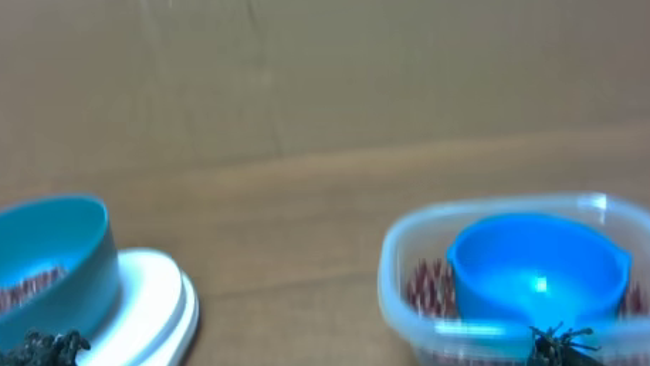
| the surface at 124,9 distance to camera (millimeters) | 567 |
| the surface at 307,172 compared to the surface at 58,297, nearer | surface at 58,297 |
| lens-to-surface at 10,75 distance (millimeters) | 629 |
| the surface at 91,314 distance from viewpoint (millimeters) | 302 |
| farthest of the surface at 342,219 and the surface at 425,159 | surface at 425,159 |
